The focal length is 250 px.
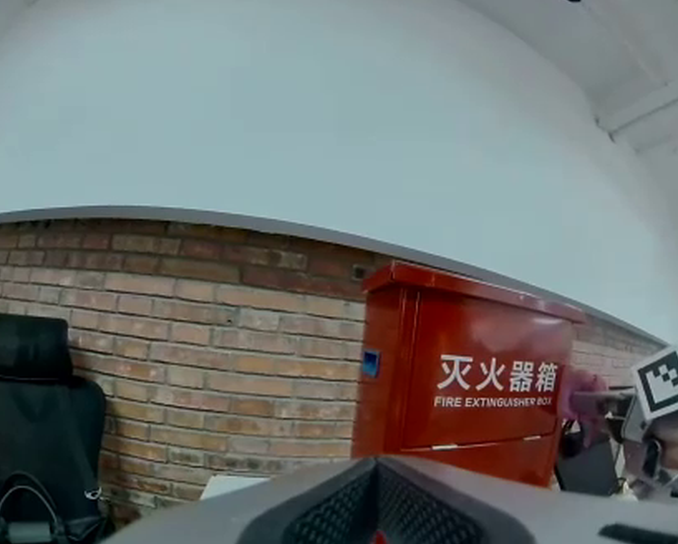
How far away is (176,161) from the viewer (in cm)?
56.7

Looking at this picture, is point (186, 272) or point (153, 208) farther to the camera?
point (186, 272)

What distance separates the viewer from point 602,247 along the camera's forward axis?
834 millimetres

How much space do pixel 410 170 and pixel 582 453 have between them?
113.4 cm

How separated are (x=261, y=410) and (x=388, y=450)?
0.496m

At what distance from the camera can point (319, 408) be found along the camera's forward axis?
0.638 metres

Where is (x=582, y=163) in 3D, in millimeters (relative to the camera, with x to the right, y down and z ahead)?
(1148, -619, 902)

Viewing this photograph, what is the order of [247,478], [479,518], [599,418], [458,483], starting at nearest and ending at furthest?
[479,518], [458,483], [599,418], [247,478]

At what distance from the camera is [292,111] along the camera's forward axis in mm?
635

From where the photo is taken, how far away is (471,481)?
60 mm

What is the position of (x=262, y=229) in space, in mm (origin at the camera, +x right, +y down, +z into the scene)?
(-195, -111, 657)

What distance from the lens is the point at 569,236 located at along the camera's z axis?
77.9cm

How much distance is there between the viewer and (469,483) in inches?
2.32

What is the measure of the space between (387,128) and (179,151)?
53.1 cm

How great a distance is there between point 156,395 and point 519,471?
862mm

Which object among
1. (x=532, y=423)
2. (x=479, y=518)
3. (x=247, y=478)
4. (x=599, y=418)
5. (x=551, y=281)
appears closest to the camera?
(x=479, y=518)

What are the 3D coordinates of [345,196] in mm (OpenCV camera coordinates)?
(14, -184, 622)

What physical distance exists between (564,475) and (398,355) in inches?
33.71

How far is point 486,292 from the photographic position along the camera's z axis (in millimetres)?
287

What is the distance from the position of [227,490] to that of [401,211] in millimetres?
860

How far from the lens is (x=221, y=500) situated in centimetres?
5.7

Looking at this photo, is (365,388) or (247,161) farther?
(247,161)
